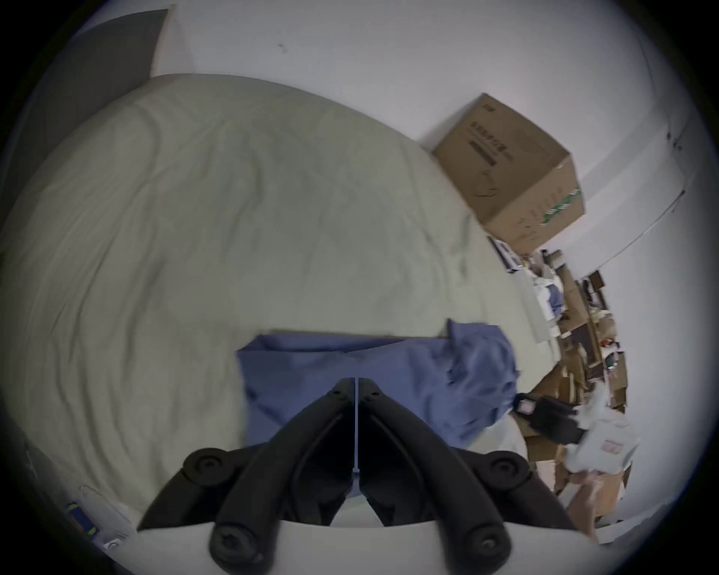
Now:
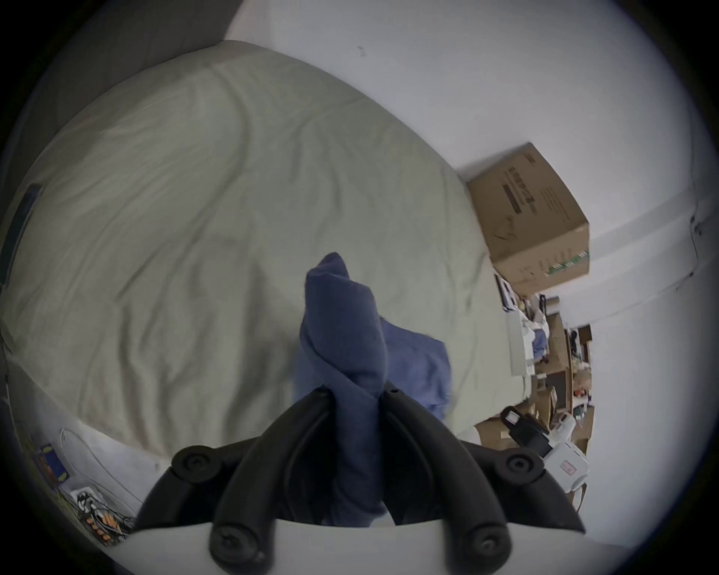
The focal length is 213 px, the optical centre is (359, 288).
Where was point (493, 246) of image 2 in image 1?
[477, 206]
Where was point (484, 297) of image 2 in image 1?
[481, 260]
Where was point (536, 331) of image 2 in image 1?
[549, 288]
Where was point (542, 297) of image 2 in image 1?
[544, 252]
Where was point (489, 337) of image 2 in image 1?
[499, 305]
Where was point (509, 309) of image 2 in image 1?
[514, 270]
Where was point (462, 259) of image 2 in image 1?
[443, 224]
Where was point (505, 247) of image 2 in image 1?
[490, 204]
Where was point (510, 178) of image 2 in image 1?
[474, 133]
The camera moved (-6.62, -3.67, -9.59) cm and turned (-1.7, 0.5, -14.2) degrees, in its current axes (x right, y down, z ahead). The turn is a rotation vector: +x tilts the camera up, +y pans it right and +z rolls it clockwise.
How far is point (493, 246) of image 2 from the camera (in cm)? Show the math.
Match in image 1: (477, 206)
Lens distortion: too large to triangulate
Depth by eye ≈ 85.4 cm
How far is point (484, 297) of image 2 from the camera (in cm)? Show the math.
Match in image 1: (481, 260)
Lens distortion: too large to triangulate
Depth by eye ≈ 63.7 cm
